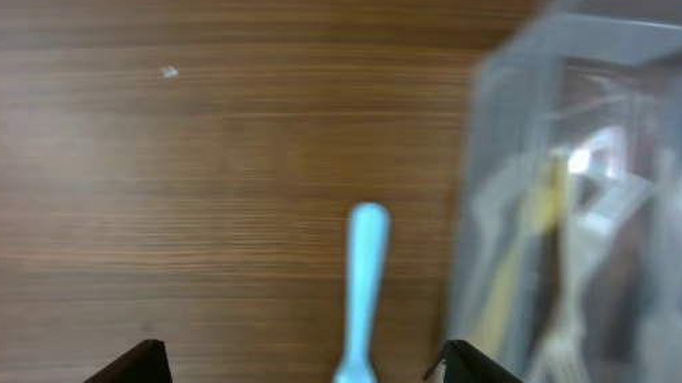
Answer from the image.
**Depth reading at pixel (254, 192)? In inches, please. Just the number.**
11.1

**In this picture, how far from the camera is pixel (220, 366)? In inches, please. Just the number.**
11.1

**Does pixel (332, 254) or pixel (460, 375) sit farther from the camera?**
pixel (332, 254)

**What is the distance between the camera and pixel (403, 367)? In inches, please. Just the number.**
11.7

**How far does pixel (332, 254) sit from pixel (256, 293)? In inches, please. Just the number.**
2.2

